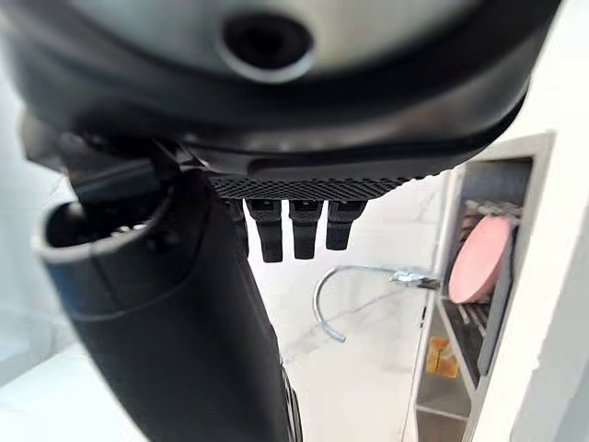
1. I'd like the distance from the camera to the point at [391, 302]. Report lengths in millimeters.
756 mm
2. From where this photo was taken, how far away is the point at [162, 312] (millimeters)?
53 mm
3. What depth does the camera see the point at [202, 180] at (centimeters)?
6.5 cm
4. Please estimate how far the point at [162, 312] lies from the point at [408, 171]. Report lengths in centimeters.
6.4 cm
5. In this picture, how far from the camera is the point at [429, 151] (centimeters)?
6.3 cm
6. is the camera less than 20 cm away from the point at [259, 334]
Yes
